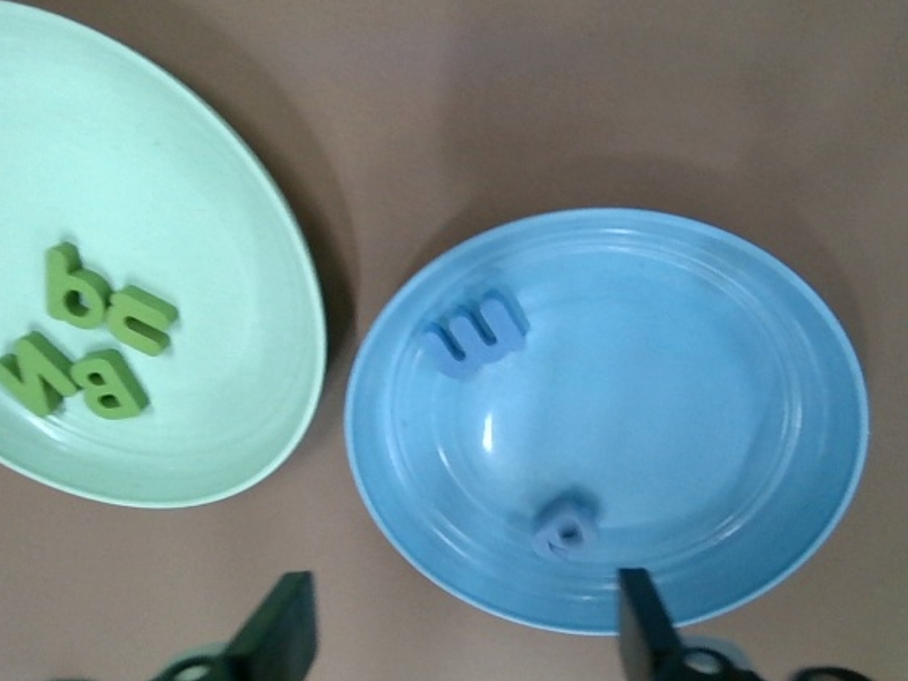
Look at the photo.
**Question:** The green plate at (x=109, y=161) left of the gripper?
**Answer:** yes

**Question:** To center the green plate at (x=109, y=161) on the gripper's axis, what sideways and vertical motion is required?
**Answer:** left 5.3 in, up 4.9 in

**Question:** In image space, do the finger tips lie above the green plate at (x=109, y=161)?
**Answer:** no

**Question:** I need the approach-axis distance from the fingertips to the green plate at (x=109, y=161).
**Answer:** 3.2 in

